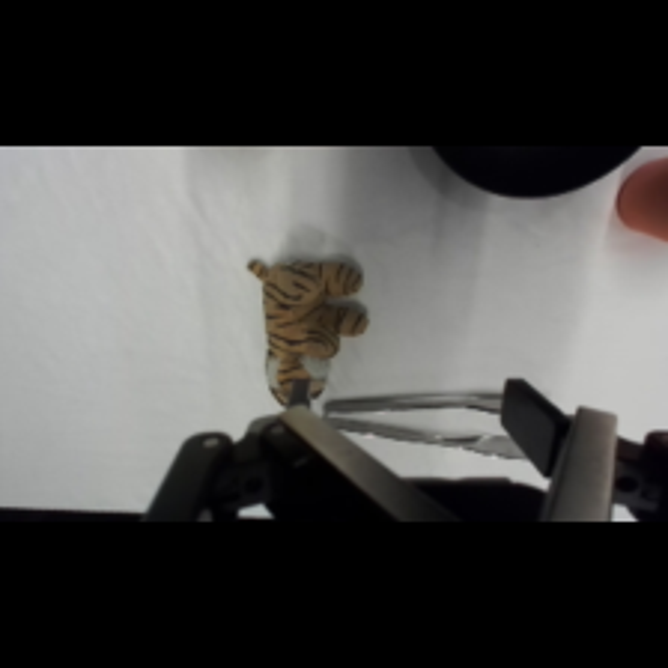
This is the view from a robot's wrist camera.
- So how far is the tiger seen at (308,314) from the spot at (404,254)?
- Roughly 4.2 in in a straight line.
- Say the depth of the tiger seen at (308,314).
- Roughly 12.3 in from the viewpoint.
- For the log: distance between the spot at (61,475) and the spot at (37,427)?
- roughly 2.8 in
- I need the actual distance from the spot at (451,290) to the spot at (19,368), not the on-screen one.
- About 18.6 in, straight-line.
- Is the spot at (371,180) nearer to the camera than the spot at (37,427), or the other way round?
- It's the spot at (371,180).
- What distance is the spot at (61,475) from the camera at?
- About 17.8 in from the camera.
